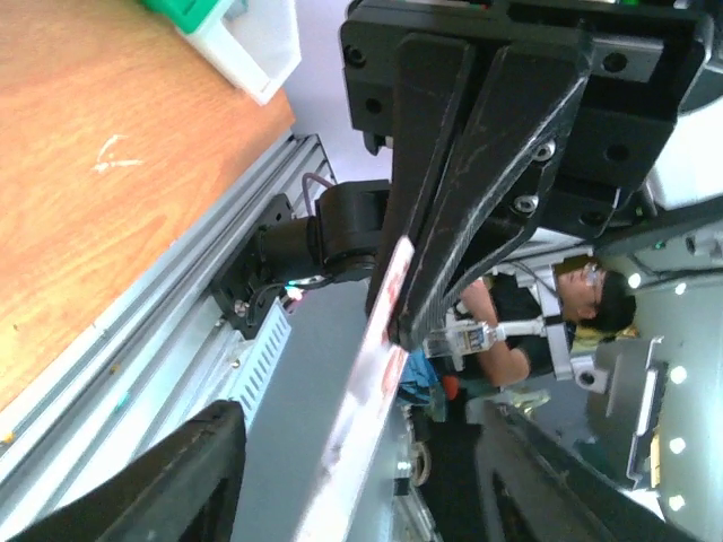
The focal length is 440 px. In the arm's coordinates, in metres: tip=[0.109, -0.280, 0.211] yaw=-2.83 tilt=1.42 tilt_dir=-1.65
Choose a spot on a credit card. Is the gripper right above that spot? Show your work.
Credit card: at (379, 373)
Going straight down, the gripper lands at: (360, 424)
Gap right in the image ≈ -0.003 m
Gap up in the image ≈ 0.009 m
Image right, in the arm's axes = (cos(yaw), sin(yaw)) = (cos(-2.83), sin(-2.83)) = (-0.952, -0.307)
Image up, in the arm's axes = (-sin(yaw), cos(yaw)) = (0.307, -0.952)
Move = gap right × image right + gap up × image up = -0.003 × (-0.952, -0.307) + 0.009 × (0.307, -0.952) = (0.006, -0.008) m
Target = tip + move = (0.109, -0.280) + (0.006, -0.008) = (0.115, -0.288) m
Length of the move = √(0.006² + (-0.008)²) = 0.010 m
Lined up (within 0.02 m)? 0.010 < 0.02, so yes
